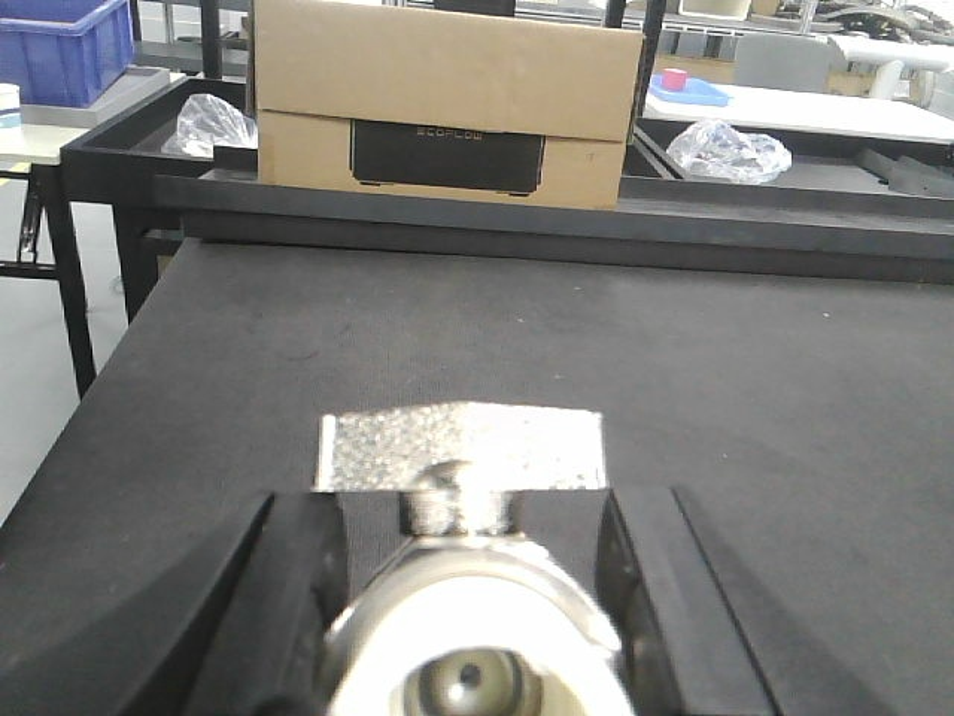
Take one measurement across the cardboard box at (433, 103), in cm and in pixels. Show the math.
Actual span ≈ 43.9 cm
Opposite edges: (257, 88), (628, 121)
Span in pixels = √((628 − 257)² + (121 − 88)²) = 372 px
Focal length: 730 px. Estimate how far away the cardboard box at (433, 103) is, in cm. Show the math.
Depth = focal length × actual span ÷ span in pixels = 730 × 43.9 ÷ 372 = 86.1 cm
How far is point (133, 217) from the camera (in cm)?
130.9
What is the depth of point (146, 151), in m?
1.292
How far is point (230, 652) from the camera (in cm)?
7.6
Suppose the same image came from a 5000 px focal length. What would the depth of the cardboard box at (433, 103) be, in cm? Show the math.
Depth = focal length × actual span ÷ span in pixels = 5000 × 43.9 ÷ 372 = 590.1 cm
